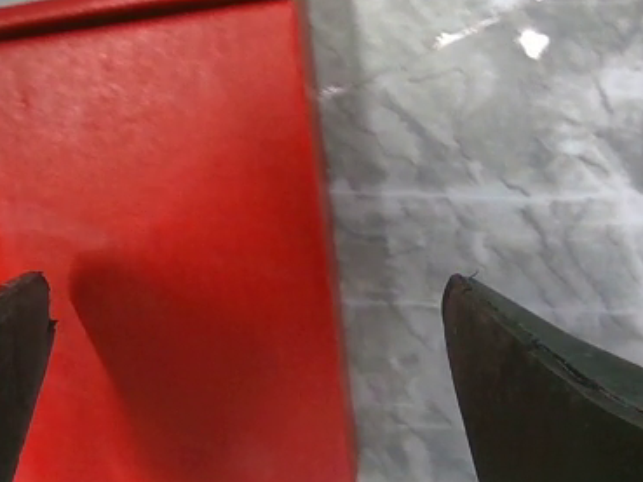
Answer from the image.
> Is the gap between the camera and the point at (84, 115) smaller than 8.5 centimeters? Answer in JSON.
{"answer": false}
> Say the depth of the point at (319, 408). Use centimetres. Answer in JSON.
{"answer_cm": 16.0}
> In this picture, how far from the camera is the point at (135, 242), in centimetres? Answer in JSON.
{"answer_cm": 15.3}
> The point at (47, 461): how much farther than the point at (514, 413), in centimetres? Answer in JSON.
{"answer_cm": 6.1}
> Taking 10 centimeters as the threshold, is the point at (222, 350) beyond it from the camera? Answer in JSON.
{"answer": true}
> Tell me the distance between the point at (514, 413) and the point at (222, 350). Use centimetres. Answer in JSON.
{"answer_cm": 7.1}
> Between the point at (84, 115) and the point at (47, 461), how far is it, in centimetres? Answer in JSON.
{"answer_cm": 8.9}
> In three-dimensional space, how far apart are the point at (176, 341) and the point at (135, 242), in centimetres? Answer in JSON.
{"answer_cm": 2.5}
